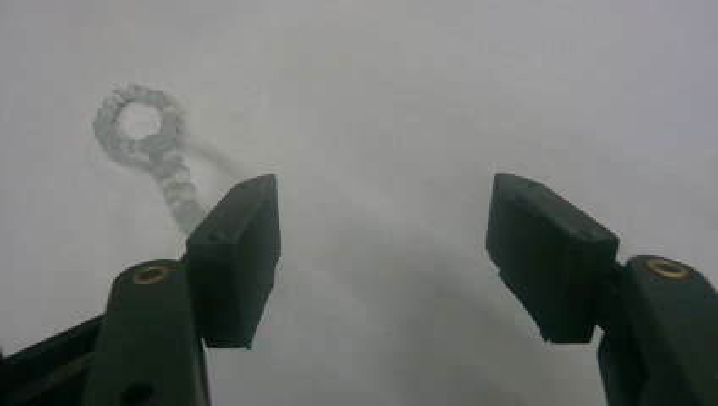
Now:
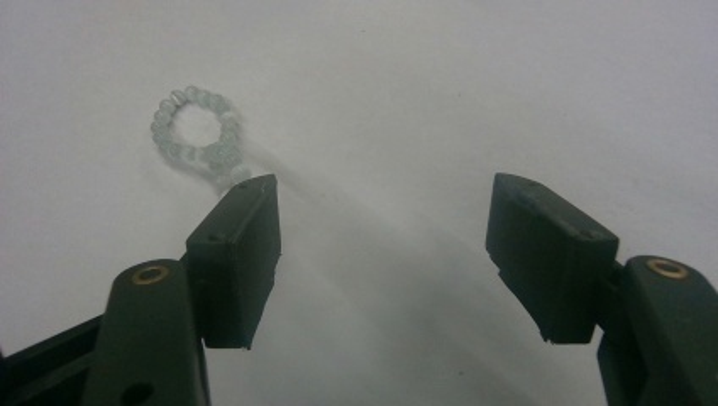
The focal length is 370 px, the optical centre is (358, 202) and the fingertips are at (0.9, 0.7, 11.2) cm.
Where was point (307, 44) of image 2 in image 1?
[246, 41]
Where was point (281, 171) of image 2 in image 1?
[222, 160]
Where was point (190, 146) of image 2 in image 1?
[131, 140]
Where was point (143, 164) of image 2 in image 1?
[87, 160]
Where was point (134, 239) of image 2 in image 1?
[79, 232]
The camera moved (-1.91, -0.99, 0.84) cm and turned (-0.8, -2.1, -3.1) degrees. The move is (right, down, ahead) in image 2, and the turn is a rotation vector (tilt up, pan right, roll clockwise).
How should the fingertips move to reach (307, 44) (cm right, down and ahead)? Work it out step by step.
Match in image 1: (246, 41)
Lens distortion: small
Corrected for the turn = (246, 41) rotated by (0.8, 2.1, 3.1) degrees = (269, 31)
Parallax in x = 269 - 307 = -38 px
Pixels from centre = 269 - 358 = -89 px
Depth = (focal length × move right - pixels from centre × move ahead) / parallax = (370 × (-1.91) - (-89) × 0.84) / (-38) = (-706.7 - (-74.76)) / (-38) = -631.94 / (-38) = 16.6 cm
Right of the camera = (x - centre x) × depth / focal length = (307 - 358) × 16.6 / 370 = -2.3 cm
Down from the camera = (y - centre y) × depth / focal length = (44 - 202) × 16.6 / 370 = -7.1 cm
From the fingertips = (right, down, depth) - fingertips = (-2.3, -7.1, 16.6) - (0.9, 0.7, 11.2) = (-3.2, -7.8, 5.4) cm
Between the fingers? no
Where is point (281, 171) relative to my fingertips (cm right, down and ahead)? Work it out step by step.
Match in image 1: (222, 160)
Lens distortion: small
Corrected for the turn = (222, 160) rotated by (0.8, 2.1, 3.1) degrees = (240, 148)
Parallax in x = 240 - 281 = -41 px
Pixels from centre = 240 - 358 = -118 px
Depth = (focal length × move right - pixels from centre × move ahead) / parallax = (370 × (-1.91) - (-118) × 0.84) / (-41) = (-706.7 - (-99.12)) / (-41) = -607.58 / (-41) = 14.8 cm
Right of the camera = (x - centre x) × depth / focal length = (281 - 358) × 14.8 / 370 = -3.1 cm
Down from the camera = (y - centre y) × depth / focal length = (171 - 202) × 14.8 / 370 = -1.2 cm
From the fingertips = (right, down, depth) - fingertips = (-3.1, -1.2, 14.8) - (0.9, 0.7, 11.2) = (-4.0, -1.9, 3.6) cm
Between the fingers? no
